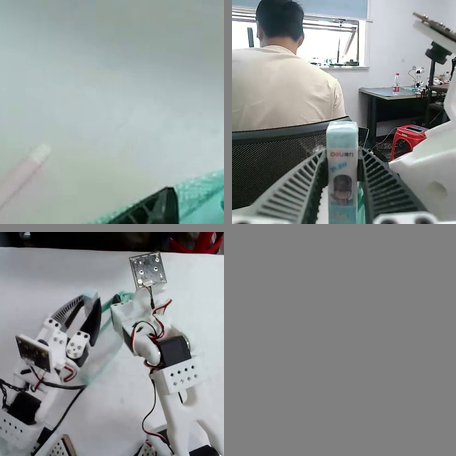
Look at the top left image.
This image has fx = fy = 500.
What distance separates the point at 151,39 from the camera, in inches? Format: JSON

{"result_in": 13.8}

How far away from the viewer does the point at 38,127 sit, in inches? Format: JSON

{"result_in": 13.4}

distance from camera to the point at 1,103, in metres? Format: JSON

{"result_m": 0.353}

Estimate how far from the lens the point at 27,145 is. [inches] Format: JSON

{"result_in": 13.3}

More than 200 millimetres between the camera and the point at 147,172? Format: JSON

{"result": true}

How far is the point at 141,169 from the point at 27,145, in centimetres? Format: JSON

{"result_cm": 7.6}

